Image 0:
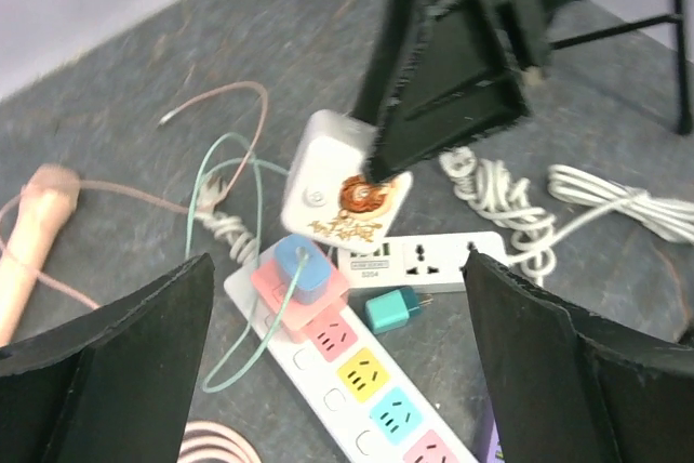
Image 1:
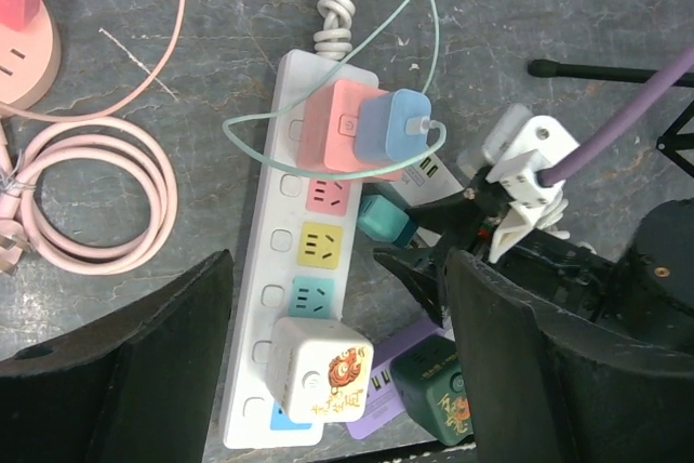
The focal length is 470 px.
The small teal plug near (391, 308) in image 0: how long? 0.051 m
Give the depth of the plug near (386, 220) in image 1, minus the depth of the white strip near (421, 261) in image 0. -0.064 m
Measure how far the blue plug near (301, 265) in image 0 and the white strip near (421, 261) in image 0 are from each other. 0.155 m
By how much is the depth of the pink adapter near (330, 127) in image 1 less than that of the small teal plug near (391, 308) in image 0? 0.110 m
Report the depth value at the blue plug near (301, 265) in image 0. 0.324 m
